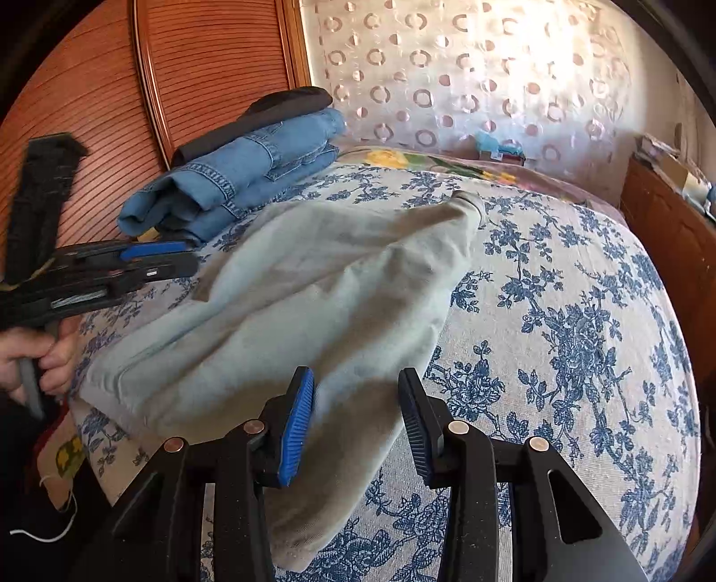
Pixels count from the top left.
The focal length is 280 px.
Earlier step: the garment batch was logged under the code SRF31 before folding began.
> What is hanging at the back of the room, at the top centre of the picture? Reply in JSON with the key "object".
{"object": "curtain"}
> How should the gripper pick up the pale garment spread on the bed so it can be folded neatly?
Pinch an edge and lift gently
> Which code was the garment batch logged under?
SRF31
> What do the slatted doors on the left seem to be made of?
Wood
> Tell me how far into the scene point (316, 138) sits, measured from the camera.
Seen from the camera, point (316, 138) lies at a depth of 315 millimeters.
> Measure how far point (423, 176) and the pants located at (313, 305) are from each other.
A string stretched from point (423, 176) to the pants located at (313, 305) would measure 273 millimeters.
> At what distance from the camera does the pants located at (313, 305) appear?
The camera depth at the pants located at (313, 305) is 151 millimeters.
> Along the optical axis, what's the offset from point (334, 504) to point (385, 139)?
The distance from the camera to point (385, 139) minus the distance to point (334, 504) comes out to 1754 millimeters.
